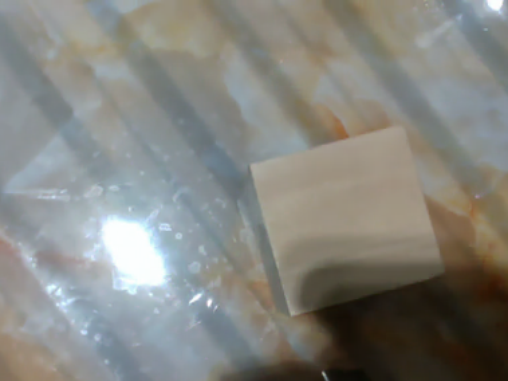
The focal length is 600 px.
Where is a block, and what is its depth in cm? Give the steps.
Pixel: (338, 189)
Edge pixels: (269, 241), (423, 199)
Span in pixels = sqrt((423 - 269)**2 + (241 - 199)**2) = 160 px
True span ~ 6.0 cm
Depth = focal length * true span / span in pixels = 600 * 6.0 / 160 = 22.5 cm
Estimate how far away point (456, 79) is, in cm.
28.8
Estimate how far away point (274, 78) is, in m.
0.284
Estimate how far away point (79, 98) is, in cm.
28.0
